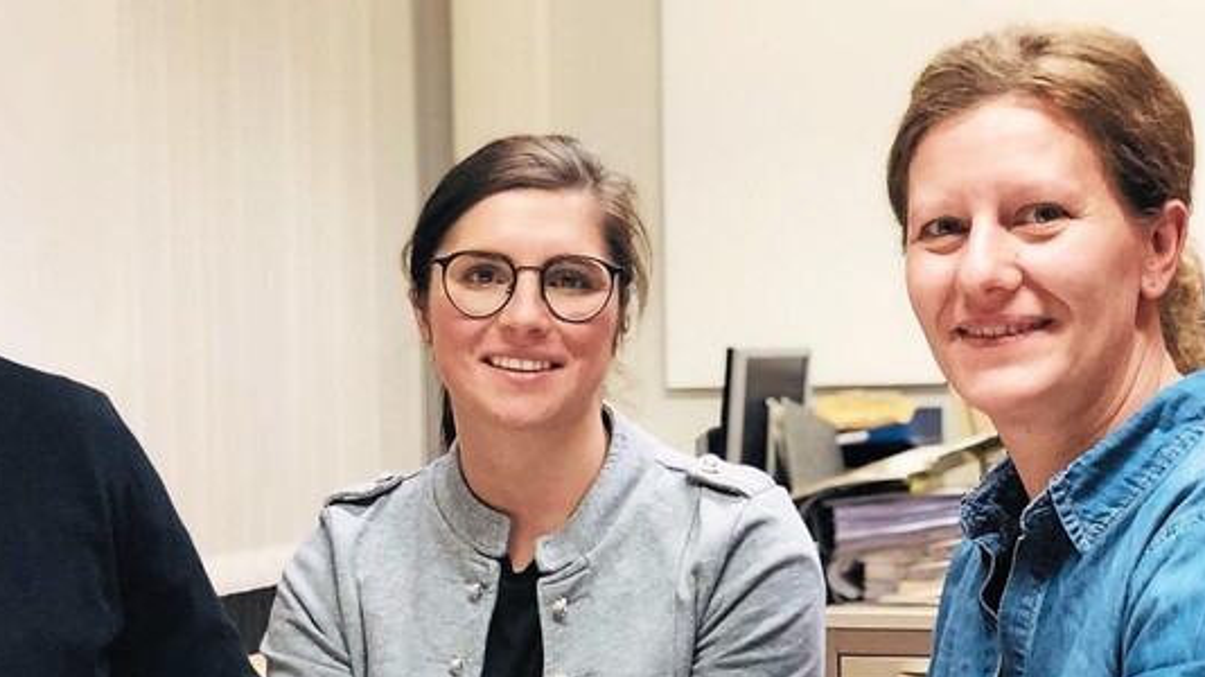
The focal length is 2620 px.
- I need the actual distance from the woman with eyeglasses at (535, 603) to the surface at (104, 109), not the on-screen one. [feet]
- 4 ft
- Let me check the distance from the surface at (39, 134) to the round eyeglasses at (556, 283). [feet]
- 4 ft
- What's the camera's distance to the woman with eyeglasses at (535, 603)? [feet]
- 7 ft
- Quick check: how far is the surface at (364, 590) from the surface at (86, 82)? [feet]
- 4 ft
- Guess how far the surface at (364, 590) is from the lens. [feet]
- 7 ft
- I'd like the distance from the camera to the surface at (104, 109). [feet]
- 10 ft
